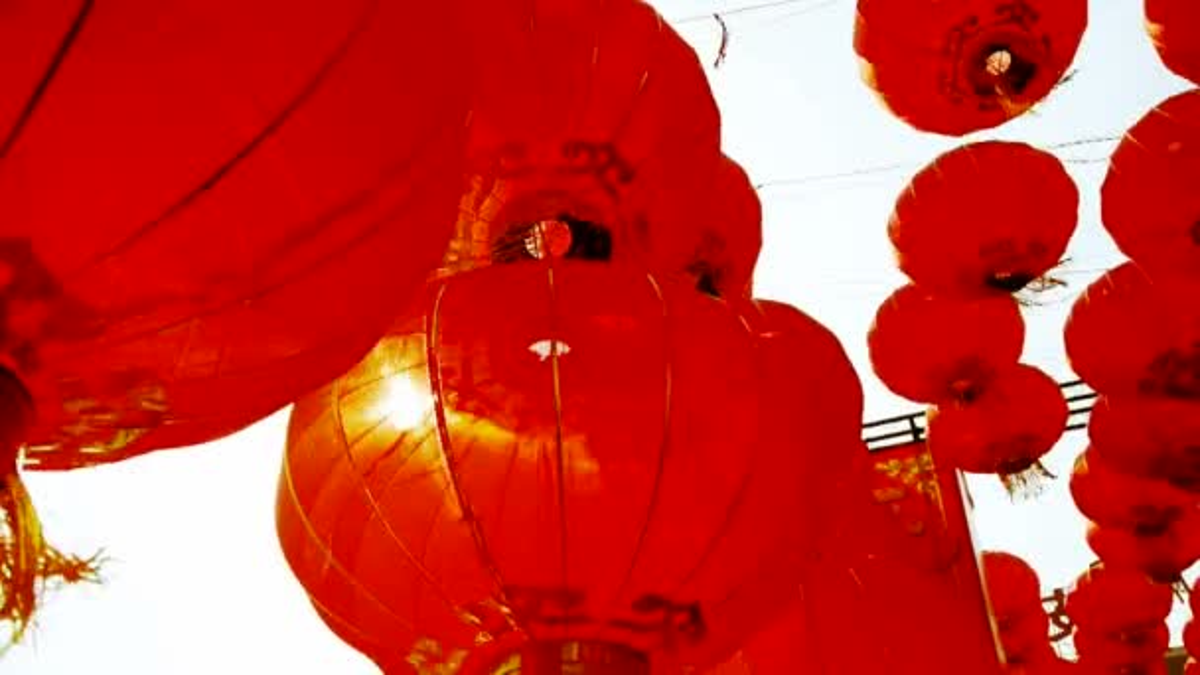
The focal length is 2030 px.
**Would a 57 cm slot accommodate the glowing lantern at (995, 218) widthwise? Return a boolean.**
True

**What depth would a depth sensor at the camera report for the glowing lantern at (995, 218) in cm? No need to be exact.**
Around 451 cm.

